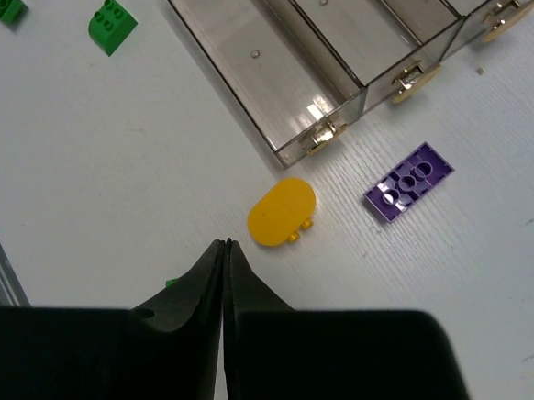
If you start at the small green studded plastic brick @ column 113, row 24 and move toward the purple lego @ column 420, row 172 in the picture, do you go down or up? Answer in JSON.
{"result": "down"}
For a robot that picked up the small green studded plastic brick @ column 113, row 24, which way would it carry it to reach the purple lego @ column 420, row 172, left or right in the frame? Answer in JSON.
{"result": "right"}
If the gripper were moved 19cm forward, would its fingertips pass beyond the small green studded plastic brick @ column 113, row 24? Answer in JSON.
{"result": false}
